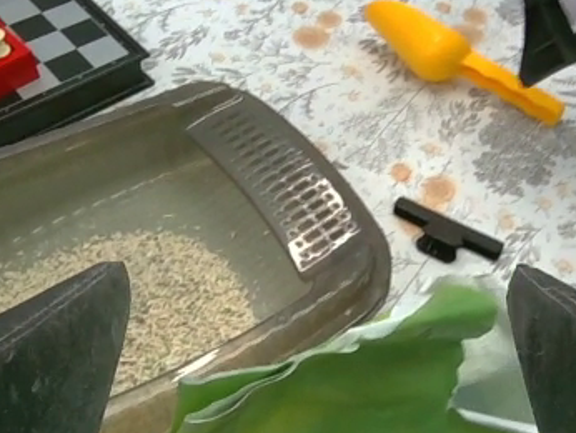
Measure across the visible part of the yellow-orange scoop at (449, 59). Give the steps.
Physical span: about 22.9 cm
Edge pixels: (365, 14), (558, 119)
Apparent span = sqrt((558 - 365)^2 + (119 - 14)^2) = 220 px
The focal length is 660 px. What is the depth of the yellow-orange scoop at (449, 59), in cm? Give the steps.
Depth = focal length * physical span / apparent span = 660 * 22.9 / 220 = 68.7 cm
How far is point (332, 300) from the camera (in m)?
0.423
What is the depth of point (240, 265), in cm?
53.1
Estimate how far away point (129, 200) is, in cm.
56.1
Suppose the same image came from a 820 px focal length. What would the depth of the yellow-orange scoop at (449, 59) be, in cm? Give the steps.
Depth = focal length * physical span / apparent span = 820 * 22.9 / 220 = 85.4 cm
